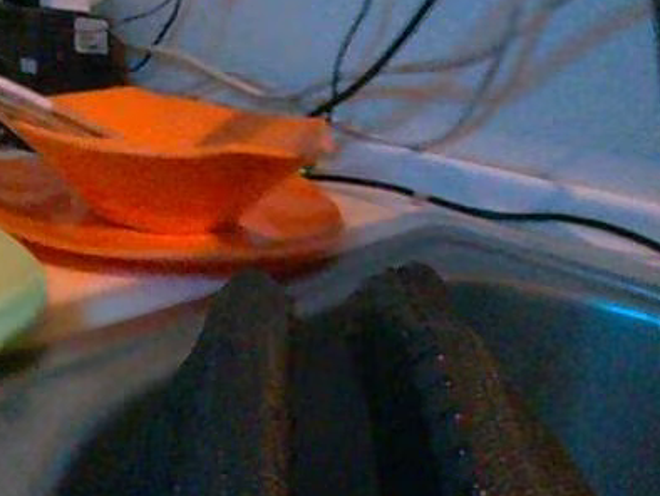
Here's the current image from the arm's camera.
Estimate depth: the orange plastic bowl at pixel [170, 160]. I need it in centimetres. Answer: 29.4
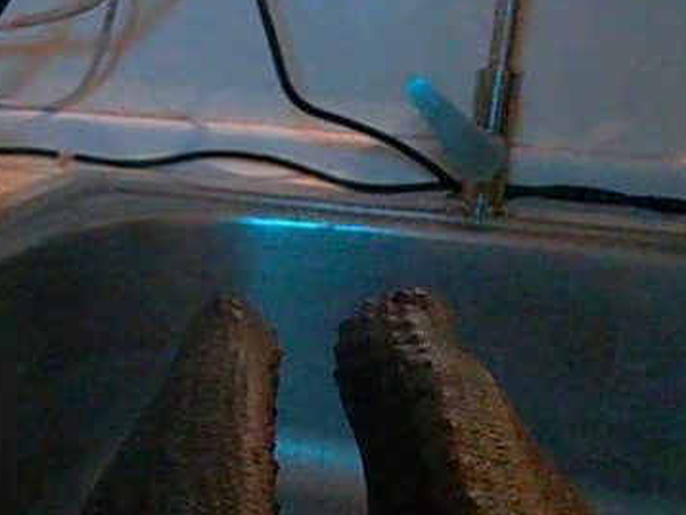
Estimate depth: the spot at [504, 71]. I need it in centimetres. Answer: 45.9
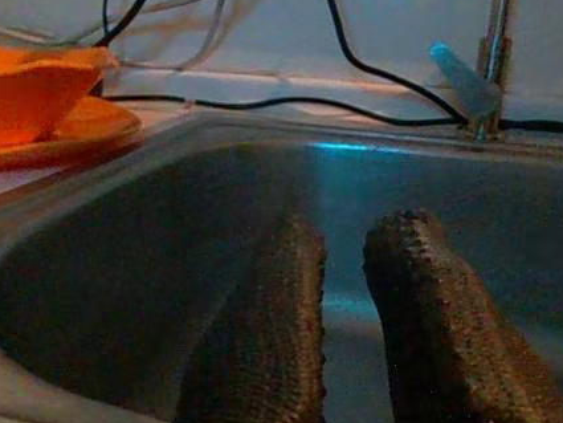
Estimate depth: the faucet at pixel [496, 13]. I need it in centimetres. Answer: 41.8
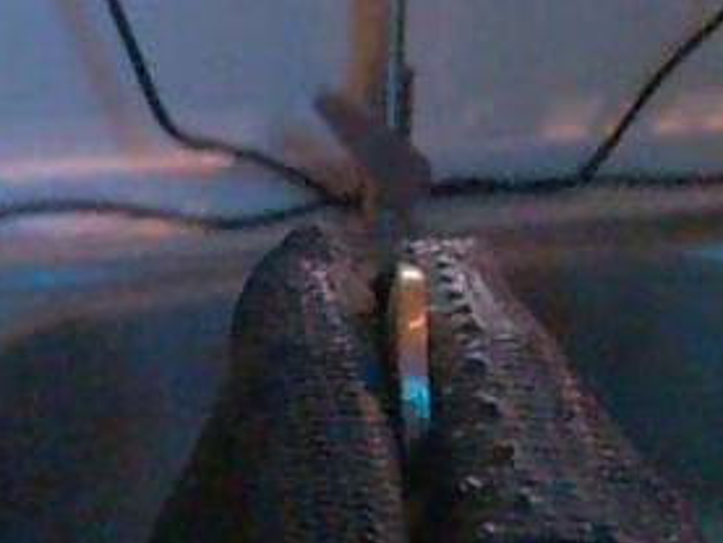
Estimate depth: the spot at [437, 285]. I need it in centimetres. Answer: 8.0
